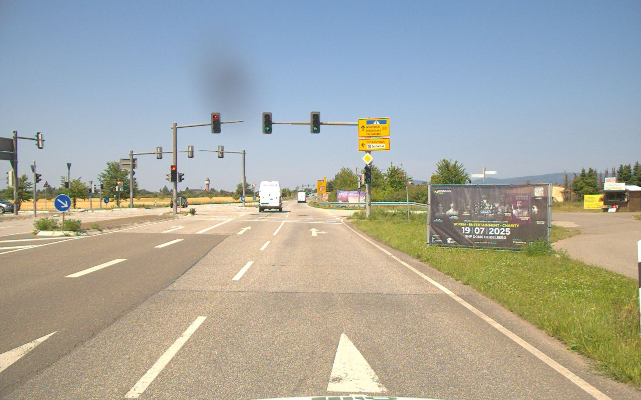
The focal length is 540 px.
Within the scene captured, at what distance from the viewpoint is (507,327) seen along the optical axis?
21.4 feet

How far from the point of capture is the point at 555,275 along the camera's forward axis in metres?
10.4

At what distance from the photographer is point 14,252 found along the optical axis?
13941 mm

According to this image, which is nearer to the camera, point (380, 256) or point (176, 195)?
point (380, 256)

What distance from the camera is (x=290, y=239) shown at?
1969cm

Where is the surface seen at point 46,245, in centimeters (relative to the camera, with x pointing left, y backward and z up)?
(817, -1578, -137)

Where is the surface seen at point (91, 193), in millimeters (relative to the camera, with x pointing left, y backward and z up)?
(34413, -79360, 430)

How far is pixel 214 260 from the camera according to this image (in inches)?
510

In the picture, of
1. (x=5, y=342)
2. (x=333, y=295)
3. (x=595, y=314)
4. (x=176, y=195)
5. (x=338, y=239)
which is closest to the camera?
(x=5, y=342)

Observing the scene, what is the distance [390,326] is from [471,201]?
10.1 meters

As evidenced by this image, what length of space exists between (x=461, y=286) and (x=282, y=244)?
9133 millimetres

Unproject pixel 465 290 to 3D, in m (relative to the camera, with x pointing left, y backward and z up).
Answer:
(-2.37, -9.10, -1.51)

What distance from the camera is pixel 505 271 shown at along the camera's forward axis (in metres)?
10.8

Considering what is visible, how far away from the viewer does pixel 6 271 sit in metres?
10.6

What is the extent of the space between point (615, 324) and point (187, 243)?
46.1 ft

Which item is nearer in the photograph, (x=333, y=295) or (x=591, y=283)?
(x=333, y=295)

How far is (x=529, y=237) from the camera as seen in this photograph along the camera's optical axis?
14686 mm

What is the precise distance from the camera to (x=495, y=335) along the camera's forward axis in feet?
20.1

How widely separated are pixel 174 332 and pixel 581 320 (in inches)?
179

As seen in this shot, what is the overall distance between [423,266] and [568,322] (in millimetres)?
6330

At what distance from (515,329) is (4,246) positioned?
1446 cm

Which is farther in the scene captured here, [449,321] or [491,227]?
[491,227]

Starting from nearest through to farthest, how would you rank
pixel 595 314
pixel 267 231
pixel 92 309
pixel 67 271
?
1. pixel 595 314
2. pixel 92 309
3. pixel 67 271
4. pixel 267 231
